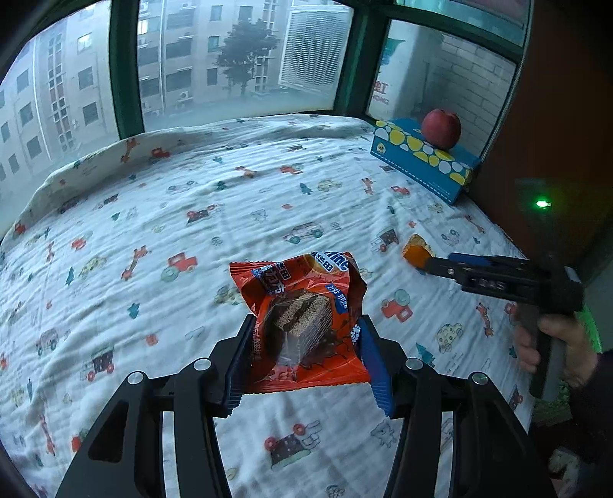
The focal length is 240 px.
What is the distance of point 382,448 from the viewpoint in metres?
0.14

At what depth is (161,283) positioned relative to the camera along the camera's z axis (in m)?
0.22

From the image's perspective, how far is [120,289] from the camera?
0.20 metres

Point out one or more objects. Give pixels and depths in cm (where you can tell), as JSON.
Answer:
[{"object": "blue tissue box", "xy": [422, 160], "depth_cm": 39.1}, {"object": "peel", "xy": [415, 249], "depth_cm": 26.9}, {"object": "brown wall", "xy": [555, 115]}, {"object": "red apple", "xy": [441, 128], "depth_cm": 33.7}, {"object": "orange-red snack wrapper", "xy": [302, 307], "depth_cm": 11.9}]

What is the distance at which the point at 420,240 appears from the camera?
28.6 cm

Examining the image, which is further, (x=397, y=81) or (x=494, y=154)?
(x=397, y=81)

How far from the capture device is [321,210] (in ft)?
1.07

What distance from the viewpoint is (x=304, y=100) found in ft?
1.83

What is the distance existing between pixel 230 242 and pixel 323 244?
11.0 centimetres

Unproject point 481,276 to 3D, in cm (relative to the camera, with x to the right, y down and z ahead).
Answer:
(14.2, 1.2, 15.3)

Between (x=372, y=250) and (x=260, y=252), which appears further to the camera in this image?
(x=372, y=250)

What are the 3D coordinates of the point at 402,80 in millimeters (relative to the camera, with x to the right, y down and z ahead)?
(367, -683, 645)

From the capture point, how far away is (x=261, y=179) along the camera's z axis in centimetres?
35.7

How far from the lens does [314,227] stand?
0.30 meters

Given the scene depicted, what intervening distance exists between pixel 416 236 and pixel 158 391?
0.31m

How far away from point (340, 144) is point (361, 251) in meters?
0.33

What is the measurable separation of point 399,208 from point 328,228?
0.450ft

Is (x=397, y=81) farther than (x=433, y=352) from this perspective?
Yes
